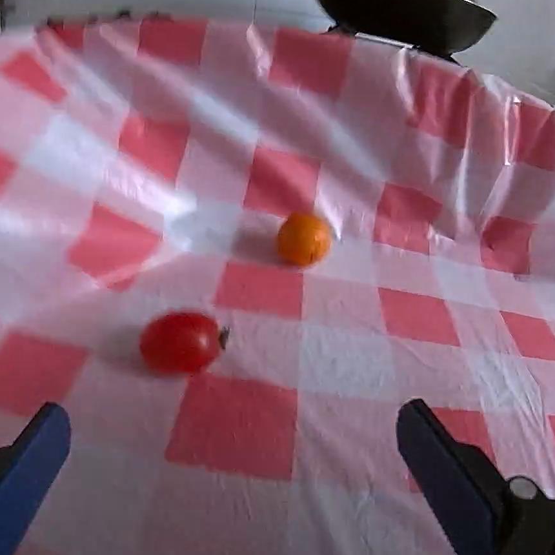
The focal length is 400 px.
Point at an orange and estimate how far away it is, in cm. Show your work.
Pixel: (302, 238)
Endpoints: (290, 266), (317, 213)
Apparent span = sqrt((317 - 290)^2 + (266 - 213)^2) = 59 px
Actual span ≈ 4.4 cm
Distance from the camera = focal length * actual span / apparent span = 400 * 4.4 / 59 = 29.8 cm
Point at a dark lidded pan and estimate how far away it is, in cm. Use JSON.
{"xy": [404, 9], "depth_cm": 38.2}
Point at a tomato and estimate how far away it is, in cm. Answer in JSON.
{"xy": [180, 341], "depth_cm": 18.9}
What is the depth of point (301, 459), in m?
0.167
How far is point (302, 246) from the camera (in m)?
0.278
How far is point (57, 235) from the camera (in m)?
0.216
